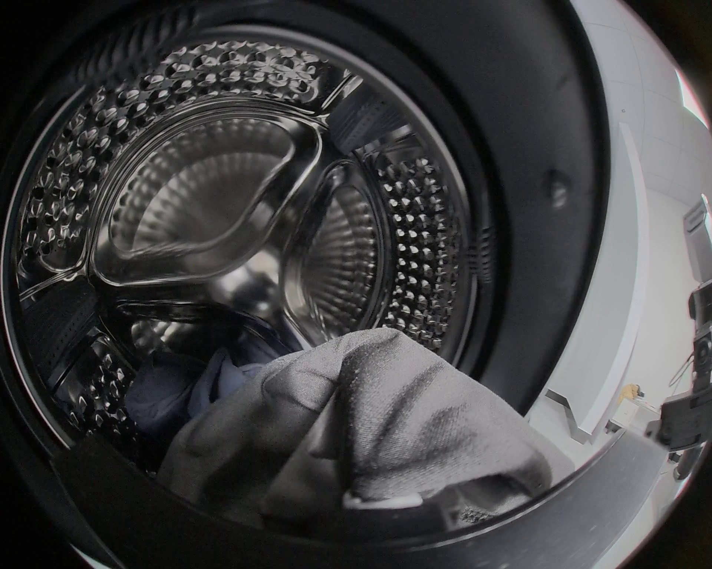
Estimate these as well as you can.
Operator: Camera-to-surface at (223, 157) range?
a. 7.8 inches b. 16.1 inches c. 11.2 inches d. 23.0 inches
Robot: a
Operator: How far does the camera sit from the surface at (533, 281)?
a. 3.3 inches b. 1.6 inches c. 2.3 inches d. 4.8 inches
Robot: a
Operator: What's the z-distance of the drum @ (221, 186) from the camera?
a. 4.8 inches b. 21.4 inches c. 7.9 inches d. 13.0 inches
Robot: c
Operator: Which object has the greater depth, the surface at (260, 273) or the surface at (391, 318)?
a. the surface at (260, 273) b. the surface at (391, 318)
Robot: b
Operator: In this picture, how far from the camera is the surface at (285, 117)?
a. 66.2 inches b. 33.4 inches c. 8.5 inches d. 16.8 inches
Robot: c
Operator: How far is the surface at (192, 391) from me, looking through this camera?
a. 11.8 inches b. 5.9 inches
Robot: b
